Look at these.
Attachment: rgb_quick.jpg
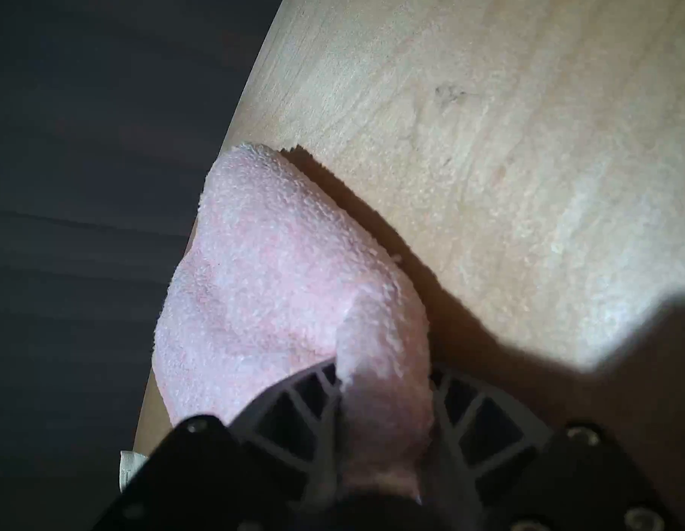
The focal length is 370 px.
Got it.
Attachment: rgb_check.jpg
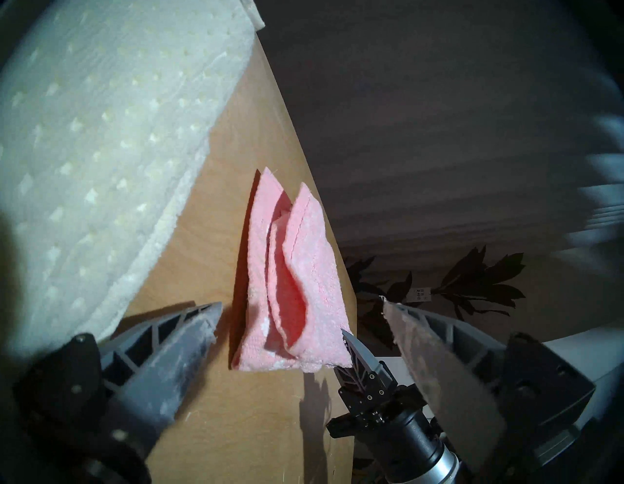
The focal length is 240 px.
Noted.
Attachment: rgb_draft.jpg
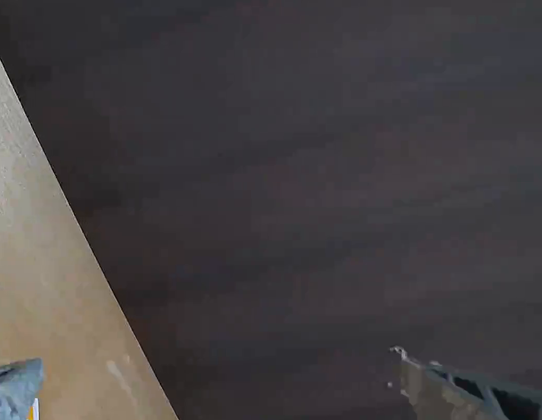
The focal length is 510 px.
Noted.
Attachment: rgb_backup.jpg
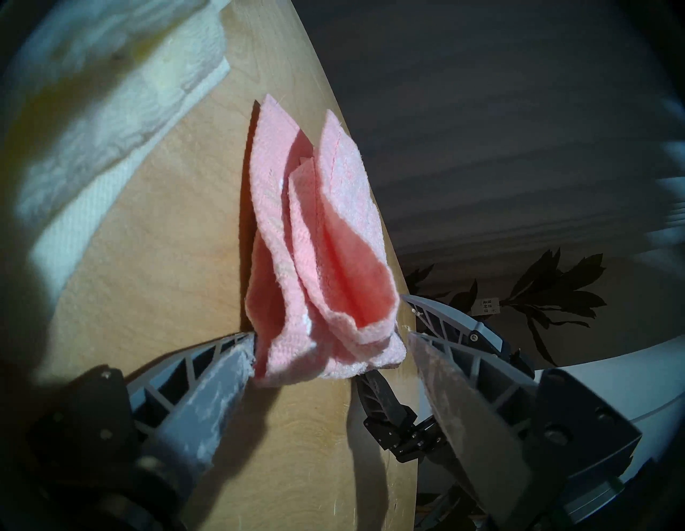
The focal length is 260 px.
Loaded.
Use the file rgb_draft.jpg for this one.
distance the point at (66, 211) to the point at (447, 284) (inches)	31.2
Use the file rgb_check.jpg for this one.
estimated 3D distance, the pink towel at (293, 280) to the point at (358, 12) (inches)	31.4
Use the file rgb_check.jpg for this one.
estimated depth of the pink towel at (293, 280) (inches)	7.6
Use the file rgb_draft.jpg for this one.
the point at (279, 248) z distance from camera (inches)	37.5
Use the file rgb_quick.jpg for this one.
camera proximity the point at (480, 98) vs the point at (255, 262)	point at (480, 98)
